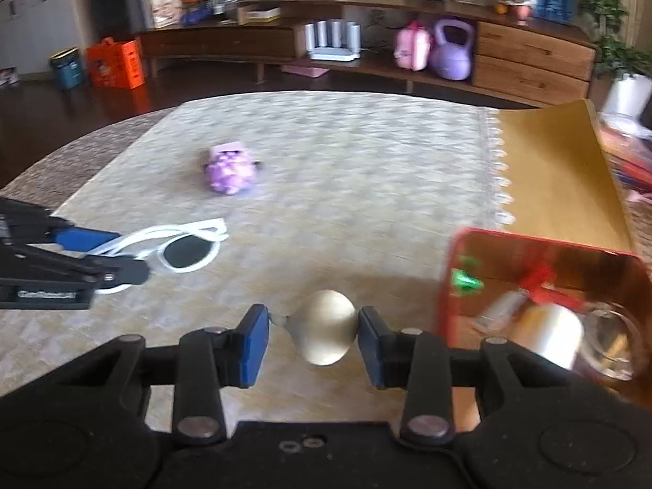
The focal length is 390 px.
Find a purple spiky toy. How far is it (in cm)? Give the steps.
Pixel: (231, 169)
Endpoints: (206, 175), (253, 162)
Size in the image = √((253 − 206)² + (175 − 162)²) = 49 px
Actual size ≈ 5.4 cm
Depth = focal length × actual size ÷ size in the image = 390 × 5.4 ÷ 49 = 43.0 cm
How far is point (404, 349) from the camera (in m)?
0.10
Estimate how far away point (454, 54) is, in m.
1.47
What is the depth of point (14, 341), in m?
0.28
